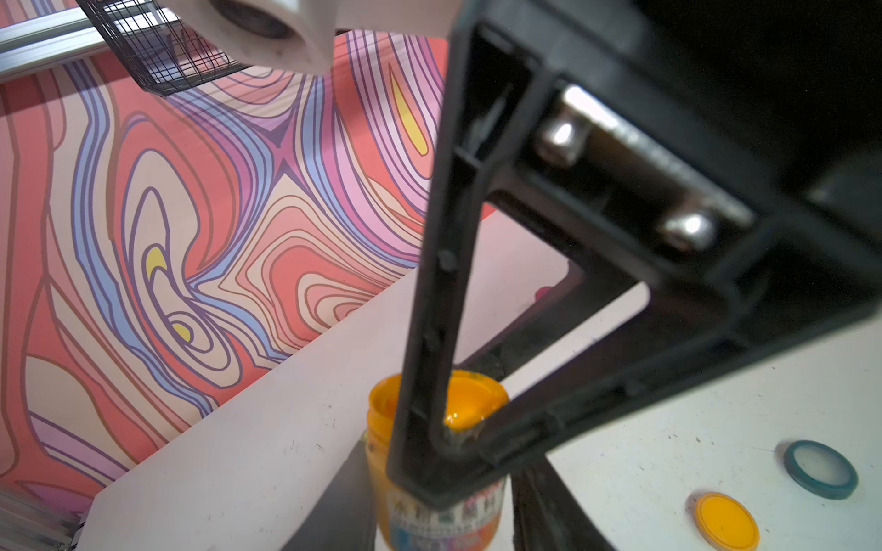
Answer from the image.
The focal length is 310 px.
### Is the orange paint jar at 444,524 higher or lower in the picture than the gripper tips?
lower

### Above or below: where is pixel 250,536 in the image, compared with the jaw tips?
below

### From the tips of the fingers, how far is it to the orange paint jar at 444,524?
2.7 centimeters

